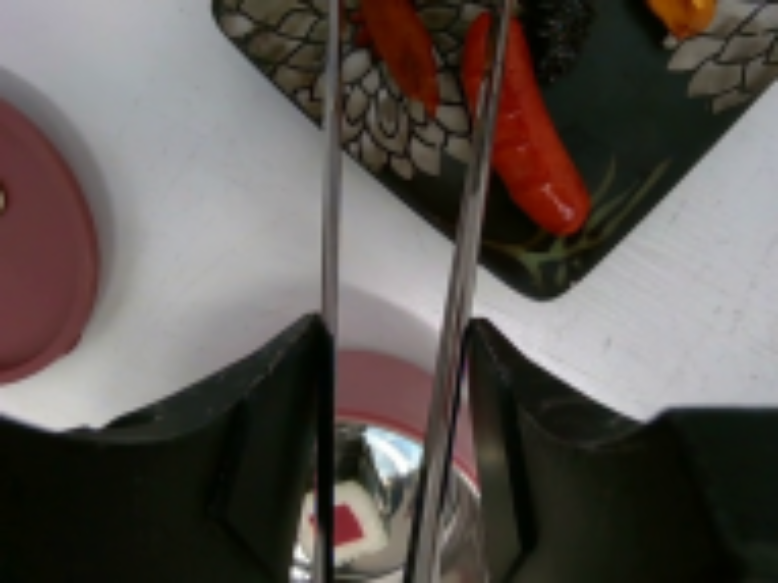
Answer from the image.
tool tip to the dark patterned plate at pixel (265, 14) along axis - 12.8 centimeters.
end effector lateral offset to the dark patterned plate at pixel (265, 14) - Left 5.5 centimeters.
